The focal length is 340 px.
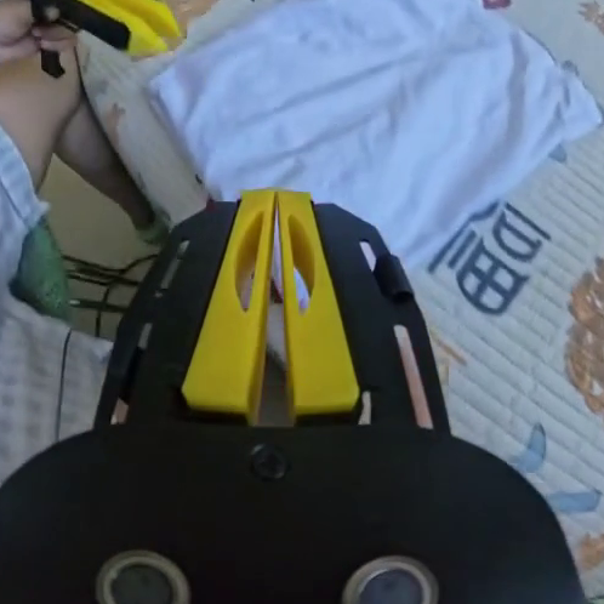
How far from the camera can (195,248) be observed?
9.1 cm

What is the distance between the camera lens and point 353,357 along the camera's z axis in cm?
7.3

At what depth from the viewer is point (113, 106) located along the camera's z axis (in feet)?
1.062

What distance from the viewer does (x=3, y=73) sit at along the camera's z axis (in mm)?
255

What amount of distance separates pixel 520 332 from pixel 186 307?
22.6 centimetres

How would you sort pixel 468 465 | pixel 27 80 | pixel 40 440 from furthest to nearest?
pixel 27 80, pixel 40 440, pixel 468 465

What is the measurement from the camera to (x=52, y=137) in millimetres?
351

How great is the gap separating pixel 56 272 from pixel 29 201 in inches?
3.46

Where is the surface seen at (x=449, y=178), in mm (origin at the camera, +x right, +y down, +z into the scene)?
(109, -84, 224)

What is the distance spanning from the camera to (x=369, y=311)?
81 millimetres

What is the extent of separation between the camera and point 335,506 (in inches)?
1.98

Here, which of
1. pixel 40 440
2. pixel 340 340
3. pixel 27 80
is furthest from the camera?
pixel 27 80

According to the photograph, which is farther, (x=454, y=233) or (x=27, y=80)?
(x=27, y=80)

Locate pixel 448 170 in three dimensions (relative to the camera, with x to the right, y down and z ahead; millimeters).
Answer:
(109, -90, 224)

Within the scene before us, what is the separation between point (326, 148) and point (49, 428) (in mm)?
283

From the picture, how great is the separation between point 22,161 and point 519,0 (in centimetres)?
59.8

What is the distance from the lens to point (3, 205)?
0.256 m

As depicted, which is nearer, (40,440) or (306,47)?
(40,440)

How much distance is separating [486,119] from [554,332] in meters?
0.170

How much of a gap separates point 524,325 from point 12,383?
1.172 feet

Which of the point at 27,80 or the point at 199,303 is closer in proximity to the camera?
the point at 199,303

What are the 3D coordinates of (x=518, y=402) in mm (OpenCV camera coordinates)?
(145, 76, 209)

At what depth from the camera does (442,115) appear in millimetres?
225
